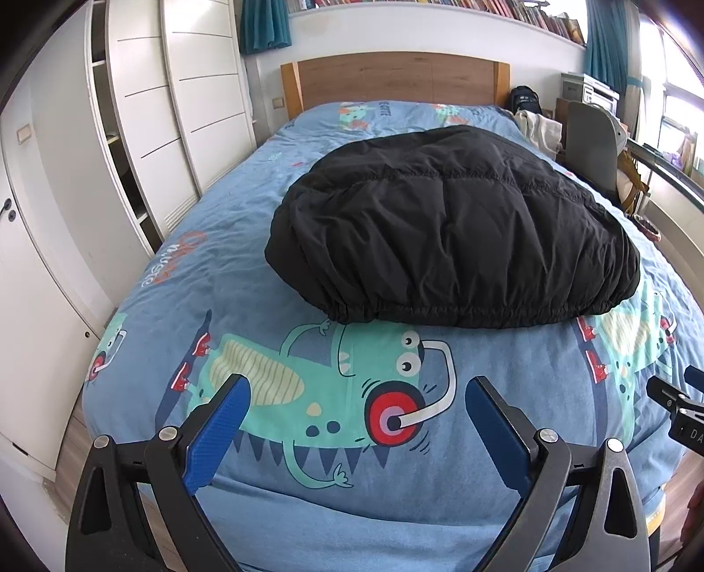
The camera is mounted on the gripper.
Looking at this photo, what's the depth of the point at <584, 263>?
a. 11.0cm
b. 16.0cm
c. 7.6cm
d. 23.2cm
d. 23.2cm
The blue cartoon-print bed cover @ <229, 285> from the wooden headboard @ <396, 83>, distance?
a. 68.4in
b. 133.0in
a. 68.4in
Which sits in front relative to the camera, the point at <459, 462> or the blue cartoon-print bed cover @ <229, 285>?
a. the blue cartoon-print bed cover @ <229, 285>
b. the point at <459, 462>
b. the point at <459, 462>
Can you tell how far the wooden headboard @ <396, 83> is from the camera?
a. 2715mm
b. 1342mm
b. 1342mm
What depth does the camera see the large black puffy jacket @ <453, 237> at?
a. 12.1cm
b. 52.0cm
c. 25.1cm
c. 25.1cm
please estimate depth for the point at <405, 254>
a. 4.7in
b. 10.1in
b. 10.1in
